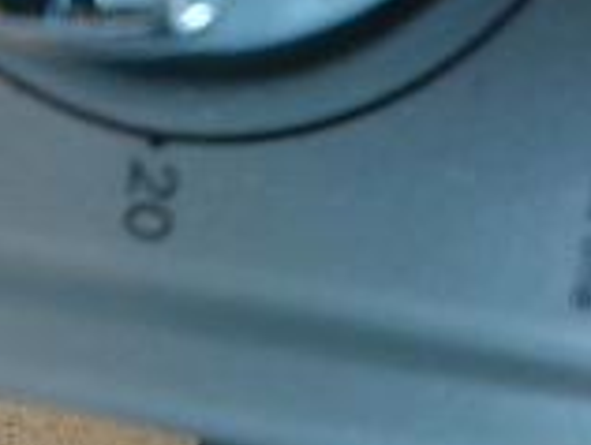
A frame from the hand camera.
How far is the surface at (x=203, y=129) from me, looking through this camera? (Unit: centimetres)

6.1 cm.

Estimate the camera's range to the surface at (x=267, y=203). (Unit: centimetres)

6.1 cm.

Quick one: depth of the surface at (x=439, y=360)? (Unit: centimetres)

6.0 cm.

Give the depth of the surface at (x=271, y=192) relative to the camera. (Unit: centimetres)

6.0 cm.

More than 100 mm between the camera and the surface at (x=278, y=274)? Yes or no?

No.

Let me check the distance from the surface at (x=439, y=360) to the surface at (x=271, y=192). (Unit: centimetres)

1.3 cm.

